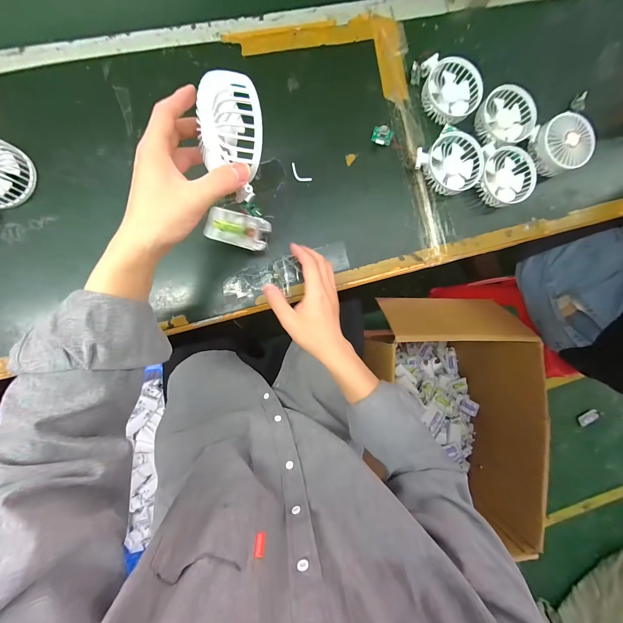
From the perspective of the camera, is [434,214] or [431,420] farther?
[431,420]

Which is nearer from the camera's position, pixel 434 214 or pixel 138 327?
pixel 138 327

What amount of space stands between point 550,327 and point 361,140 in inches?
26.10

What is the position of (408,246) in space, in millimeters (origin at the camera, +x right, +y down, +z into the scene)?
(159, -107, 436)

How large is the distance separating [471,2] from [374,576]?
80.2cm

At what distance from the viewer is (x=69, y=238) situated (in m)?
0.38

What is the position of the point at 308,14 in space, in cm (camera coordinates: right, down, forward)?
(-0.5, -47.4, 42.3)

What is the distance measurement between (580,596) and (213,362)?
6.341 feet

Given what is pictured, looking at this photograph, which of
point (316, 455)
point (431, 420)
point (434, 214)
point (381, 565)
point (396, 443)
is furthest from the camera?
point (431, 420)

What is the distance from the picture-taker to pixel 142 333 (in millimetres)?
266

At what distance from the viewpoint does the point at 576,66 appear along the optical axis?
466 millimetres

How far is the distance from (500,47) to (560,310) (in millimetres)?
553

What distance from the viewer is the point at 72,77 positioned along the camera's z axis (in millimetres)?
376

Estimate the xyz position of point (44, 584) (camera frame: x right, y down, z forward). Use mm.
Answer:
(-178, 181, 177)

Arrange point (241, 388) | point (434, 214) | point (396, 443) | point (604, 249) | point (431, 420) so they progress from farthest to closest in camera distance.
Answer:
point (431, 420) → point (604, 249) → point (241, 388) → point (434, 214) → point (396, 443)

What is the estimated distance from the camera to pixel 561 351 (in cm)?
68.4

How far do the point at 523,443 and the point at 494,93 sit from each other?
848 millimetres

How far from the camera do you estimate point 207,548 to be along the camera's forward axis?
23.9cm

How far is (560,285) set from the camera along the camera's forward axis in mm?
645

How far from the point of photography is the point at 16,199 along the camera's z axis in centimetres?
36.1

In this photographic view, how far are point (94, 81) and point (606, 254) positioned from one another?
101.1cm

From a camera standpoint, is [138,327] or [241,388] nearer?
[138,327]

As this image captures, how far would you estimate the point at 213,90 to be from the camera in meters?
0.23
